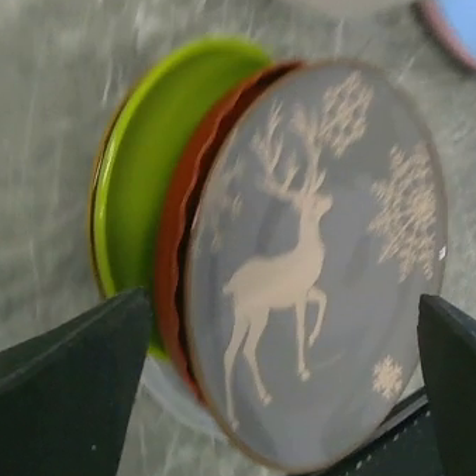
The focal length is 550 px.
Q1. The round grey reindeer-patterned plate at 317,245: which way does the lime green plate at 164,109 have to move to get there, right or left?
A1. right

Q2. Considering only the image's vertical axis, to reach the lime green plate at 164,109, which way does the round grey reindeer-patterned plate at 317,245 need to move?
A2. up

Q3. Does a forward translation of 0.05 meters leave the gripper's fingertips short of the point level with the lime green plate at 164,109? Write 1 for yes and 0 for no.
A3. 1

